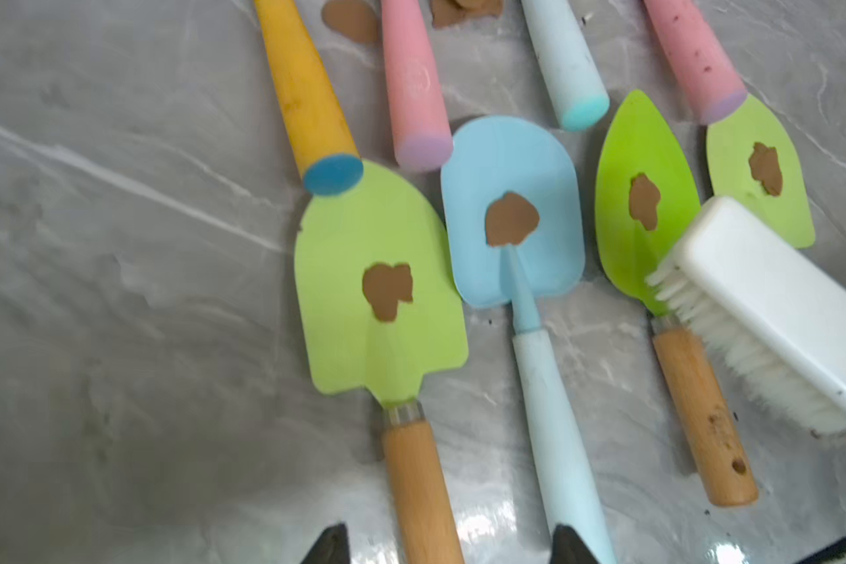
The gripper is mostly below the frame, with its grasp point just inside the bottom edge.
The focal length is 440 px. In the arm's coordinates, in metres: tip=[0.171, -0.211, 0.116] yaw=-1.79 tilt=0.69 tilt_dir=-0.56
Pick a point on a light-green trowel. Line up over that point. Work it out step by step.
Light-green trowel: pixel (351, 337)
Where the gripper would land: (387, 477)
Error right in the picture: about -0.016 m
Error up in the picture: about 0.054 m
Picture right, in the arm's axes = (cos(yaw), sin(yaw)) = (cos(-1.79), sin(-1.79)) = (-0.217, -0.976)
Picture up, in the arm's axes = (-sin(yaw), cos(yaw)) = (0.976, -0.217)
Move = error right * picture right + error up * picture up = -0.016 * (-0.217, -0.976) + 0.054 * (0.976, -0.217) = (0.056, 0.004) m
New position = tip + move = (0.171, -0.211) + (0.056, 0.004) = (0.227, -0.207) m
Length of the move = sqrt(0.056^2 + 0.004^2) = 0.056 m
Lined up before the move (within 0.02 m)? 0.056 >= 0.02, so no
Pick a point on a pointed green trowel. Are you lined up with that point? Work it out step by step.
Pointed green trowel: pixel (624, 140)
Where the gripper would land: (387, 477)
Error right in the picture: about 0.121 m
Error up in the picture: about 0.155 m
Picture right, in the arm's axes = (cos(yaw), sin(yaw)) = (cos(-1.79), sin(-1.79)) = (-0.217, -0.976)
Picture up, in the arm's axes = (-sin(yaw), cos(yaw)) = (0.976, -0.217)
Move = error right * picture right + error up * picture up = 0.121 * (-0.217, -0.976) + 0.155 * (0.976, -0.217) = (0.125, -0.152) m
New position = tip + move = (0.171, -0.211) + (0.125, -0.152) = (0.296, -0.363) m
Length of the move = sqrt(0.125^2 + (-0.152)^2) = 0.197 m
Lined up (within 0.02 m)? 0.197 >= 0.02, so no
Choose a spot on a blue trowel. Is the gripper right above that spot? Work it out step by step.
Blue trowel: pixel (507, 160)
Where the gripper would land: (387, 477)
Error right in the picture: about 0.056 m
Error up in the picture: about 0.139 m
Picture right, in the arm's axes = (cos(yaw), sin(yaw)) = (cos(-1.79), sin(-1.79)) = (-0.217, -0.976)
Picture up, in the arm's axes = (-sin(yaw), cos(yaw)) = (0.976, -0.217)
Move = error right * picture right + error up * picture up = 0.056 * (-0.217, -0.976) + 0.139 * (0.976, -0.217) = (0.124, -0.085) m
New position = tip + move = (0.171, -0.211) + (0.124, -0.085) = (0.295, -0.296) m
Length of the move = sqrt(0.124^2 + (-0.085)^2) = 0.150 m
Lined up (within 0.02 m)? 0.150 >= 0.02, so no
